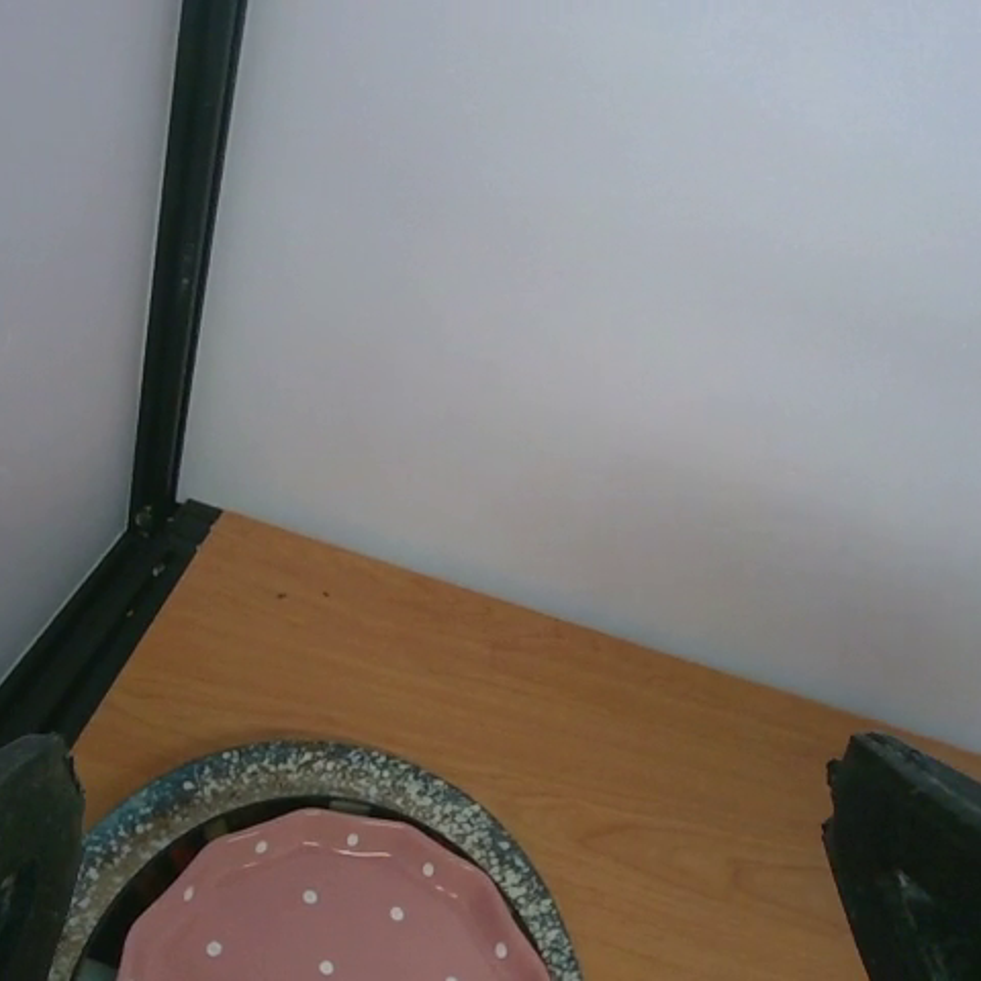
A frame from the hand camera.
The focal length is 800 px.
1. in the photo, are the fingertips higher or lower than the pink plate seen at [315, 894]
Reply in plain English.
In the photo, the fingertips appear higher than the pink plate seen at [315, 894].
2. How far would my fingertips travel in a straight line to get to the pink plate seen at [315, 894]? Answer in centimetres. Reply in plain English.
The separation between the fingertips and the pink plate seen at [315, 894] measures 34.1 centimetres.
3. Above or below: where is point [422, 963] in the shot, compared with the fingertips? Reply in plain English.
In the shot, point [422, 963] is below the fingertips.
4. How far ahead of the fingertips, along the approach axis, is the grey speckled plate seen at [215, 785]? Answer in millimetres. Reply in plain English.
Moving straight along its axis, the tool tip reaches the level of the grey speckled plate seen at [215, 785] after 263 millimetres.
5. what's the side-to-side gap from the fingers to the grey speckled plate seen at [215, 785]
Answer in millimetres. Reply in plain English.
The left/right gap between the gripper fingers and the grey speckled plate seen at [215, 785] measures 129 millimetres to the left.
